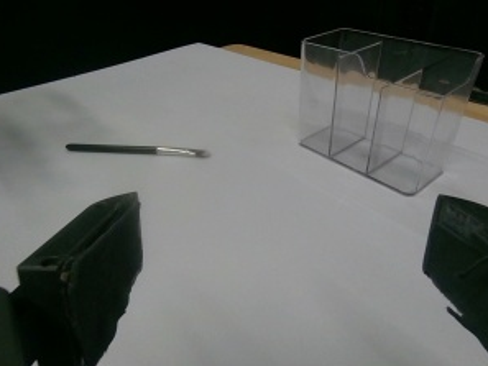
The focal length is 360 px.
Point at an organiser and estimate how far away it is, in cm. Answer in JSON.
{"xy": [386, 86], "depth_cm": 25.7}
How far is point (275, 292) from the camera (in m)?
0.221
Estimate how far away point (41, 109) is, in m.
0.468
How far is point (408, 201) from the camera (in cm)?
28.6
